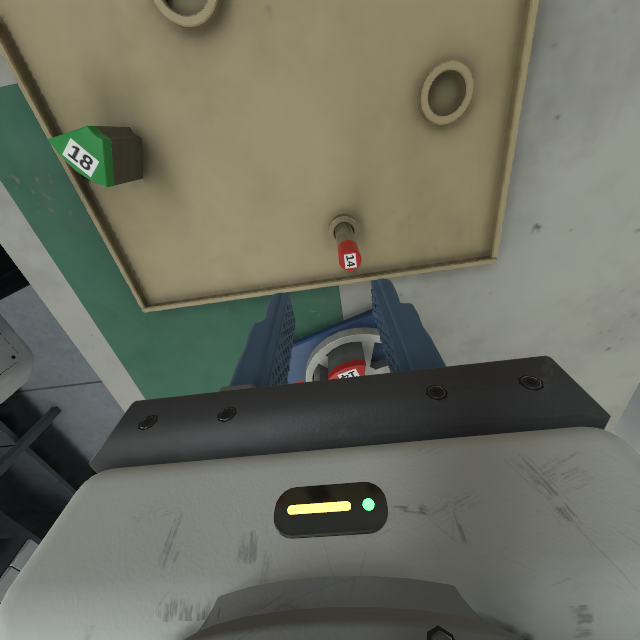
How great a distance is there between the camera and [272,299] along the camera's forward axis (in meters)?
0.154

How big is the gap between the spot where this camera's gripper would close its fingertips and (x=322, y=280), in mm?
106

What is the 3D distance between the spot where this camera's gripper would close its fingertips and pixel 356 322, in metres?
0.126

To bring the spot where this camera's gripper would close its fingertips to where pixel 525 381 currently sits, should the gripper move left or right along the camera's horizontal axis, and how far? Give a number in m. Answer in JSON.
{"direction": "right", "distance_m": 0.040}

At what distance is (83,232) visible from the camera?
25.3 cm

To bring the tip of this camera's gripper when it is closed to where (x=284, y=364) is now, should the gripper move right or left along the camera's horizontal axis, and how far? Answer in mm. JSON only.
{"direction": "left", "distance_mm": 21}

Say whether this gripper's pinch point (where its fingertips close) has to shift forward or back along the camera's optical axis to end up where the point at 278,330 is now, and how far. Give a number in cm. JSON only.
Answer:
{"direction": "back", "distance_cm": 3.6}

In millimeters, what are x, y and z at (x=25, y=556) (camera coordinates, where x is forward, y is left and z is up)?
(1388, 1374, -1103)

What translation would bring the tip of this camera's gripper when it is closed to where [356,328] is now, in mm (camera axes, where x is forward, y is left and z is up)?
(124, -29, -18)

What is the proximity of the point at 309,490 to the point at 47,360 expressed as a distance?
1959 millimetres

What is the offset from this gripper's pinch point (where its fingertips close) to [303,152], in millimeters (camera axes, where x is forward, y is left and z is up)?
(52, 18, 112)

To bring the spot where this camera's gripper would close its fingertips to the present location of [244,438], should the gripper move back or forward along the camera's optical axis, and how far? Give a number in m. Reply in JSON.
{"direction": "back", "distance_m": 0.097}

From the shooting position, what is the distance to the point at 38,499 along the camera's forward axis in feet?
5.688

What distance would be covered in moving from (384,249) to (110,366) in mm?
320

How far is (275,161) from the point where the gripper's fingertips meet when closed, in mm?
127

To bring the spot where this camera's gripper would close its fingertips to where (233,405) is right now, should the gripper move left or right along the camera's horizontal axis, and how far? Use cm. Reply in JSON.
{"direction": "left", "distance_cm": 2.8}

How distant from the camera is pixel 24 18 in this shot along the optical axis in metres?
0.179

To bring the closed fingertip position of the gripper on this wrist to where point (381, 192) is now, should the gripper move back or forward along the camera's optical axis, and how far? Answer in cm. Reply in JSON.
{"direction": "forward", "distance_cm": 6.6}

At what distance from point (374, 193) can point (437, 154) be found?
0.166 feet

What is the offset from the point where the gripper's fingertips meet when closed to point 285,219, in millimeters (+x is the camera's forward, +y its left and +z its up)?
(78, 34, 71)
